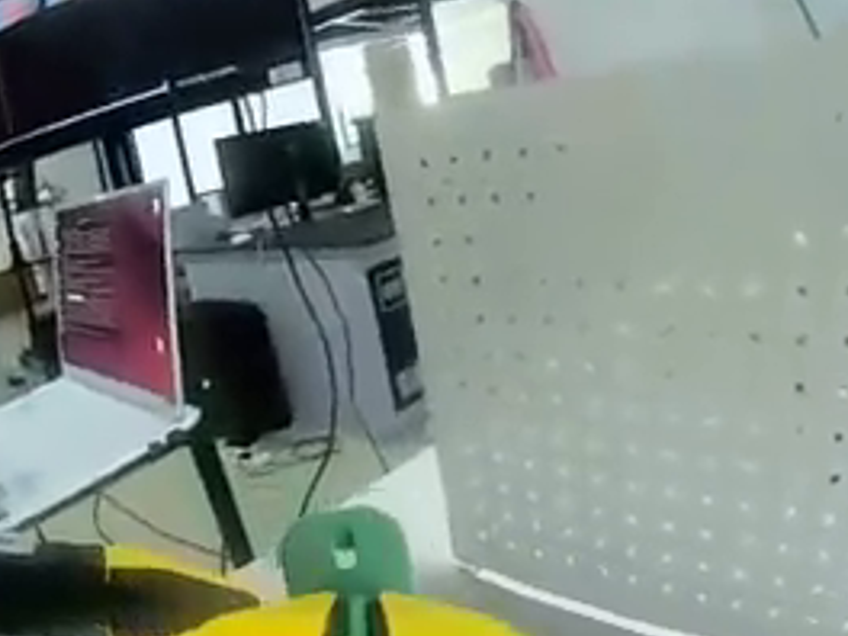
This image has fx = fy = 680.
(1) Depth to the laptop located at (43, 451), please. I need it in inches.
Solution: About 26.8 inches.
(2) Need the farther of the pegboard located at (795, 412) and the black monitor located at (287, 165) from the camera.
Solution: The black monitor.
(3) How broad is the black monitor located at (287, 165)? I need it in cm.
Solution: About 36.5 centimetres.
